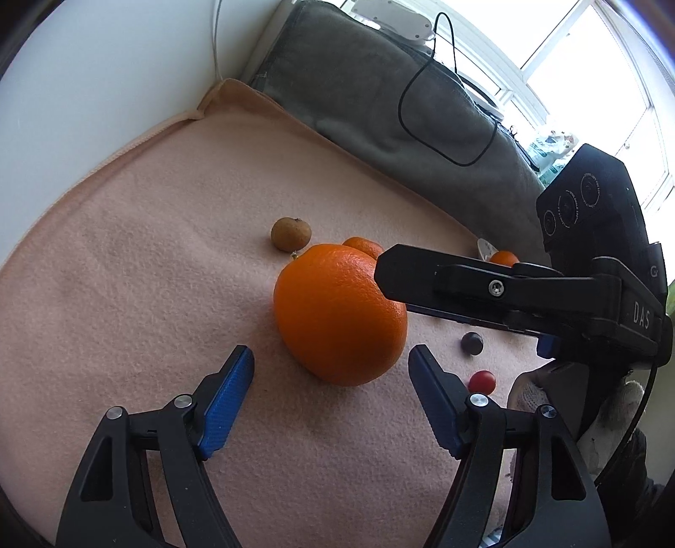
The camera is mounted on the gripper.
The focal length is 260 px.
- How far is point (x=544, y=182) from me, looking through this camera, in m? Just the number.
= 0.489
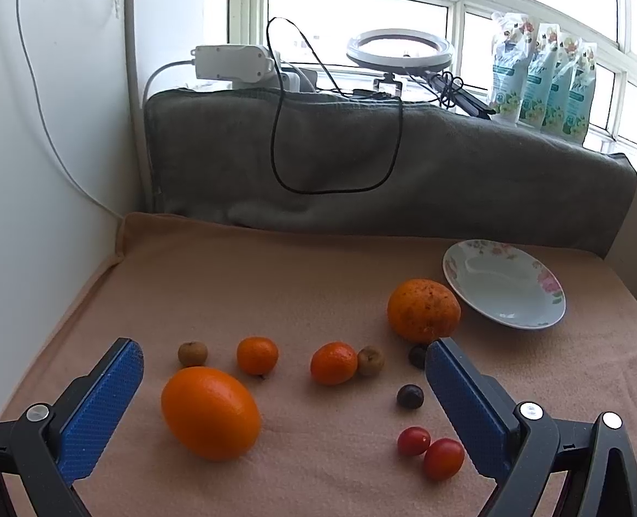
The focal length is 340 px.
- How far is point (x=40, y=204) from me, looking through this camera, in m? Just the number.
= 0.241
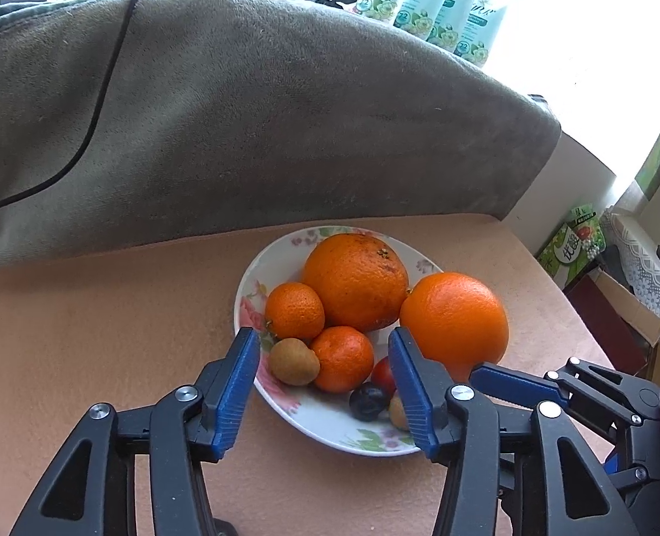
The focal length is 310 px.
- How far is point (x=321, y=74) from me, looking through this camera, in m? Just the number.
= 0.161
